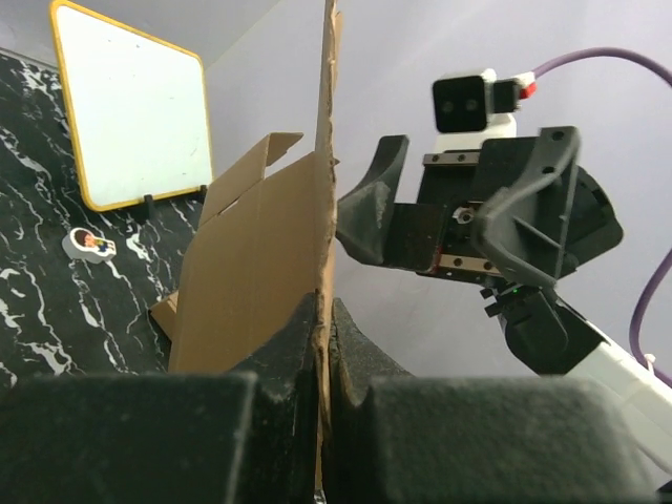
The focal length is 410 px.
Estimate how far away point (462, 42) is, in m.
0.635
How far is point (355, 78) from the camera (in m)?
0.707
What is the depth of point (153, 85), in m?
0.544
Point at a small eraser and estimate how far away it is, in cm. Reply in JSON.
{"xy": [82, 246], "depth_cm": 42.1}
